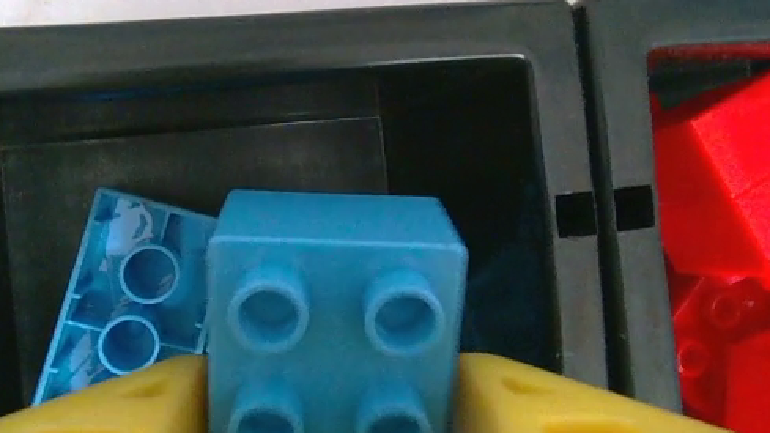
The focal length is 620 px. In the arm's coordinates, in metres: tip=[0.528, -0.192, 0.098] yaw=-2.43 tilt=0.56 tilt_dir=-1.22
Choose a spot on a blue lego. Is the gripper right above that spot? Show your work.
Blue lego: pixel (336, 317)
Where the gripper would land: (332, 387)
Offset right in the picture ≈ -0.002 m
Offset up in the picture ≈ 0.013 m
Picture right, in the arm's axes = (cos(yaw), sin(yaw)) = (cos(-2.43), sin(-2.43)) = (-0.757, -0.653)
Picture up, in the arm's axes = (-sin(yaw), cos(yaw)) = (0.653, -0.757)
Move = offset right × picture right + offset up × picture up = -0.002 × (-0.757, -0.653) + 0.013 × (0.653, -0.757) = (0.010, -0.009) m
Target = tip + move = (0.528, -0.192) + (0.010, -0.009) = (0.538, -0.201) m
Length of the move = √(0.010² + (-0.009)²) = 0.013 m
Lined up (within 0.02 m)? 0.013 < 0.02, so yes
